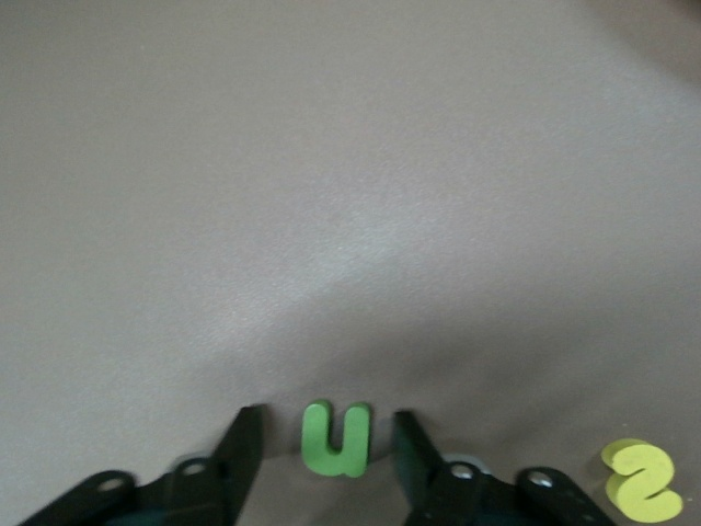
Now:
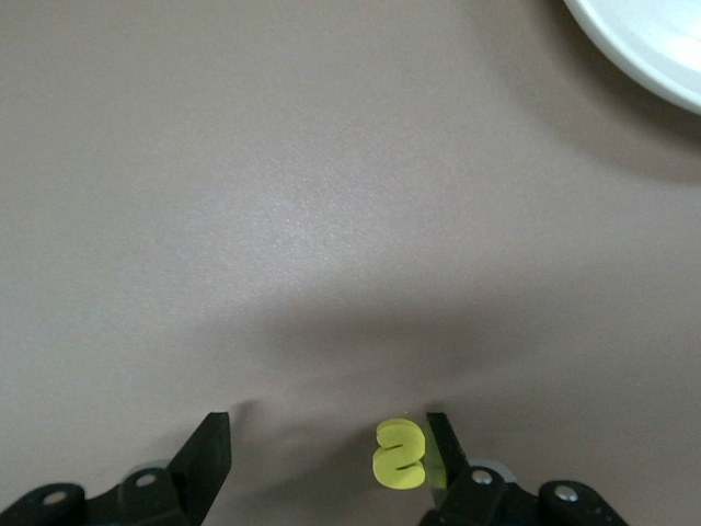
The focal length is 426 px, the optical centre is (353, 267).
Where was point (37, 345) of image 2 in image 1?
[206, 435]
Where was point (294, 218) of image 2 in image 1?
[449, 242]
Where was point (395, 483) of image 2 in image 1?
[646, 516]
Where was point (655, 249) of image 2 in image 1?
out of view
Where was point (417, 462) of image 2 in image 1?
[664, 486]
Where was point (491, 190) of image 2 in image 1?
[654, 165]
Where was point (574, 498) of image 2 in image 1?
on the gripper
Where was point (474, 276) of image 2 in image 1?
[662, 261]
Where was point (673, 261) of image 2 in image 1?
out of view
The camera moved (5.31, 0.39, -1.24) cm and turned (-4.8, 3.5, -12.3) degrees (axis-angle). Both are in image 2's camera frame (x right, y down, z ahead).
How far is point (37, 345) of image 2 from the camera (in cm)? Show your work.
In image 1: (206, 435)
Lens distortion: small
Corrected for the turn = (206, 435) rotated by (4.8, -3.5, 12.3) degrees = (152, 361)
Disparity in x = 152 - 37 = 115 px
Pixels from centre = 152 - 353 = -201 px
Depth = (focal length * move right - pixels from centre * move ahead) / disparity = (426 * 5.31 - (-201) * (-1.24)) / 115 = (2262.06 - 249.24) / 115 = 2012.82 / 115 = 17.5 cm
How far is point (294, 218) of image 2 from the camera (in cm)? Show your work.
In image 1: (449, 242)
Lens distortion: small
Corrected for the turn = (449, 242) rotated by (4.8, -3.5, 12.3) degrees = (430, 225)
Disparity in x = 430 - 294 = 136 px
Pixels from centre = 430 - 353 = 77 px
Depth = (focal length * move right - pixels from centre * move ahead) / disparity = (426 * 5.31 - 77 * (-1.24)) / 136 = (2262.06 - (-95.48)) / 136 = 2357.54 / 136 = 17.3 cm
